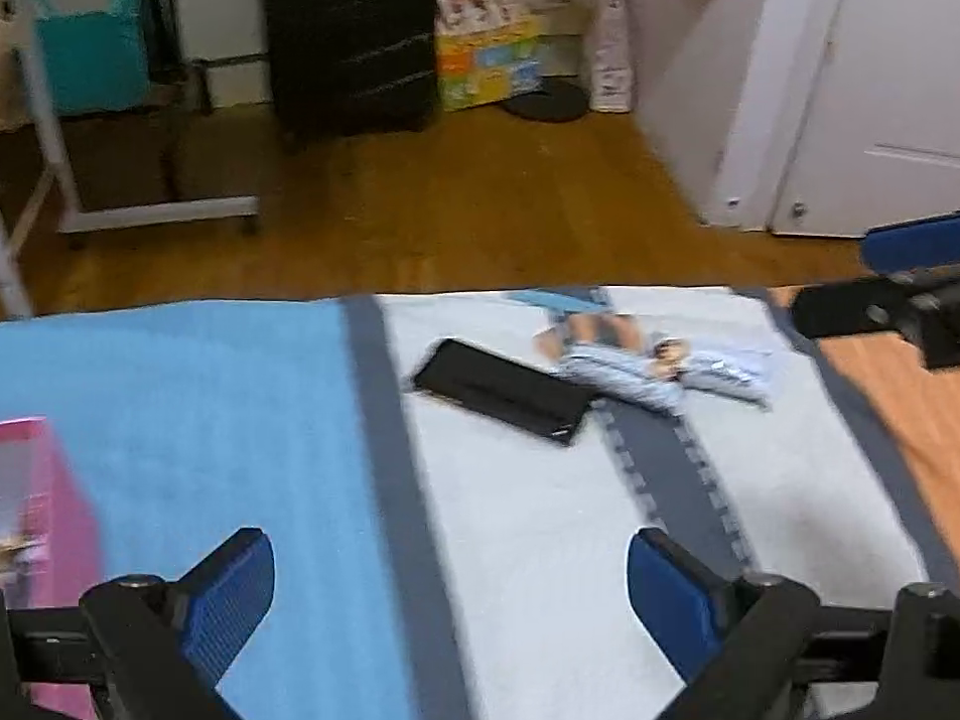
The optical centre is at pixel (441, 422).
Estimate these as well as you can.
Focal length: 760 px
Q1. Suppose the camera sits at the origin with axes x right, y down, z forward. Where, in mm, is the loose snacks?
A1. (154, -11, 534)

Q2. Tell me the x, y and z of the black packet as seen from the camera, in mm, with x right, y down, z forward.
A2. (40, 14, 506)

